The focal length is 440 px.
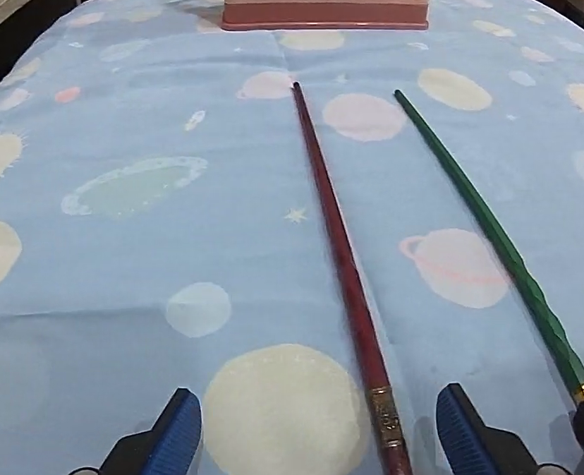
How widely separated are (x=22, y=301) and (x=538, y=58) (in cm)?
42.7

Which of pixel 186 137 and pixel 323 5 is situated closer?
pixel 186 137

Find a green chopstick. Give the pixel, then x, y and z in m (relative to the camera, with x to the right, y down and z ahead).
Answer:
(499, 240), at (0.091, 0.000, 0.176)

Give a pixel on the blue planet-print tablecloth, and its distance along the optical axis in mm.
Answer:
[68, 278], 166 mm

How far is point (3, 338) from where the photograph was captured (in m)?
0.145

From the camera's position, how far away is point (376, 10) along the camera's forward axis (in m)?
0.339

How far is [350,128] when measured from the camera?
233mm

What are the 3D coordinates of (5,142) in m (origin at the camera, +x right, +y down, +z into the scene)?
(-0.192, -0.068, 0.239)

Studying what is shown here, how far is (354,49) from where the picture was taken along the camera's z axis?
30.5 cm

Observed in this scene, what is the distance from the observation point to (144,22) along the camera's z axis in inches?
14.52

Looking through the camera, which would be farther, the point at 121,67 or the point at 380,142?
the point at 121,67

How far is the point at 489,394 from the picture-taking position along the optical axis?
131 mm

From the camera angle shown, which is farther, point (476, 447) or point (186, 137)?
point (186, 137)

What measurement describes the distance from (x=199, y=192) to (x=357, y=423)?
0.411 ft

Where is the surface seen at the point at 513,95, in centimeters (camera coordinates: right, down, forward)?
(15.7, -10.6, 27.3)

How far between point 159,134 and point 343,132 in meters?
0.102

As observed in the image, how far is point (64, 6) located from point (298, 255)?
64.4cm

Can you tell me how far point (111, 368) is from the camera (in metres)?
0.139

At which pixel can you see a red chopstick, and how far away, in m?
(350, 285), 0.160 m

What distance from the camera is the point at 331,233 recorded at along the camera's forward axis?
17.9 cm
